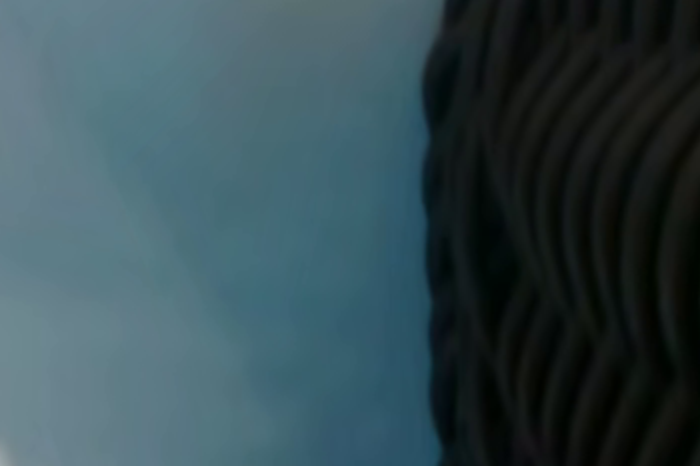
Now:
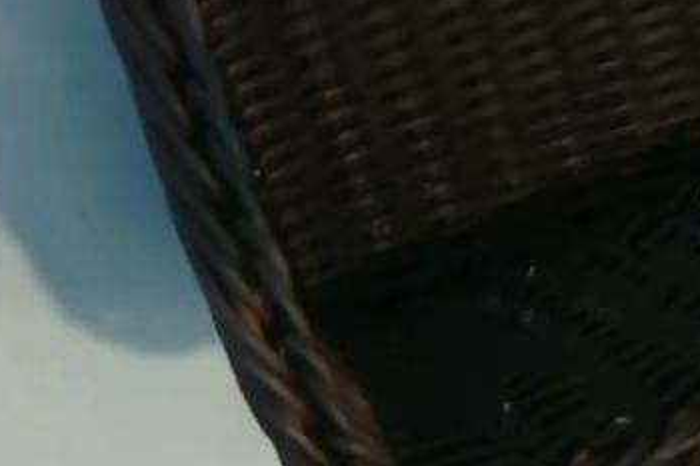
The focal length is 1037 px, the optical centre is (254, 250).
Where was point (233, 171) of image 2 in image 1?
moved
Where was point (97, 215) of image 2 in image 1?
out of view
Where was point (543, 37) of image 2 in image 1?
out of view
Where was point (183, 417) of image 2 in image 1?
out of view
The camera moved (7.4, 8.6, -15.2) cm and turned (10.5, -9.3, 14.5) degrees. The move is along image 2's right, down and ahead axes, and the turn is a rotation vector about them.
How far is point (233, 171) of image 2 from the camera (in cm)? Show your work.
In image 1: it moved, so can't triangulate
Depth by eye ≈ 20.2 cm
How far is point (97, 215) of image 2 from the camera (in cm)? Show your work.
In image 1: out of view, so can't triangulate
Depth by eye ≈ 29.5 cm
